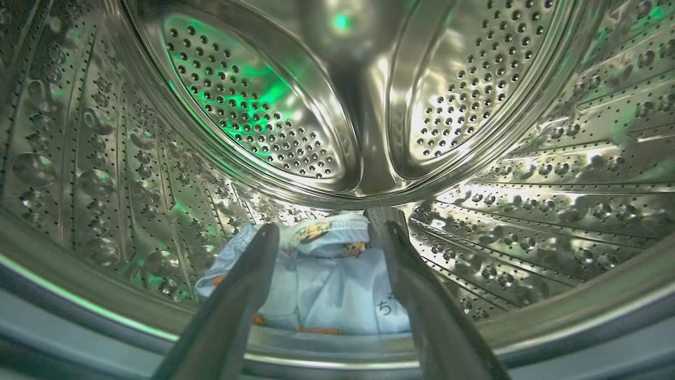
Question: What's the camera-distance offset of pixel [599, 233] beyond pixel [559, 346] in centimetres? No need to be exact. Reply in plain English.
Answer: Around 9 cm, I think.

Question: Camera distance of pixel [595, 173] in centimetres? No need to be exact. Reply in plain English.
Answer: Somewhere near 21 cm.

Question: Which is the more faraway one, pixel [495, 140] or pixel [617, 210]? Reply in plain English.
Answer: I think pixel [495, 140].

